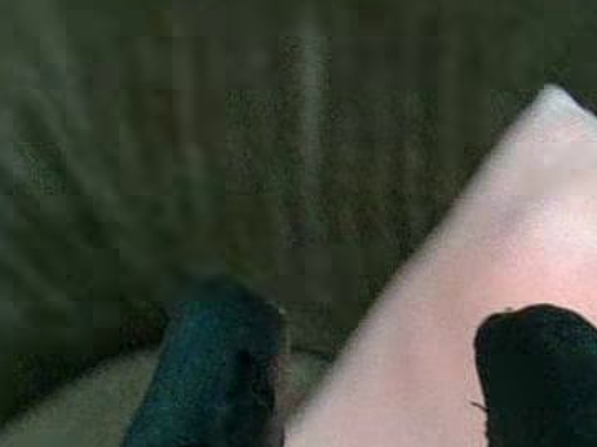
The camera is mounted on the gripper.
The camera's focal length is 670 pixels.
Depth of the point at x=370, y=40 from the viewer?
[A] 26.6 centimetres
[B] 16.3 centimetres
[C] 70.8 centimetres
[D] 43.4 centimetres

D

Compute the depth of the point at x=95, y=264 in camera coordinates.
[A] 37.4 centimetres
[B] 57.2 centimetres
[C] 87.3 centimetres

B

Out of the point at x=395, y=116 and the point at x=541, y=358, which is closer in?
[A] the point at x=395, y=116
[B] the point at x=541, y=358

B

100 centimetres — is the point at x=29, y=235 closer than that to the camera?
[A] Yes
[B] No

A

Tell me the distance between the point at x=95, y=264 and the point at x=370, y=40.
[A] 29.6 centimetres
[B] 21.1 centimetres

A

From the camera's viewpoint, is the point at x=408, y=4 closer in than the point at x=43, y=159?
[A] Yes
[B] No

A

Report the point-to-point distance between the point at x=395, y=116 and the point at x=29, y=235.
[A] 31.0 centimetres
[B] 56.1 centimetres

A

